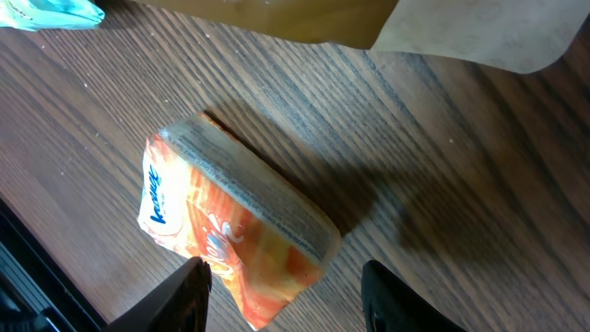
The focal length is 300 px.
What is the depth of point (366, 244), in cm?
10.9
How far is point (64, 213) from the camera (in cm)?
22.2
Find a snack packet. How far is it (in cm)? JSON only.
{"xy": [224, 212], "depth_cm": 9.4}
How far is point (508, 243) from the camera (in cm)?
8.6
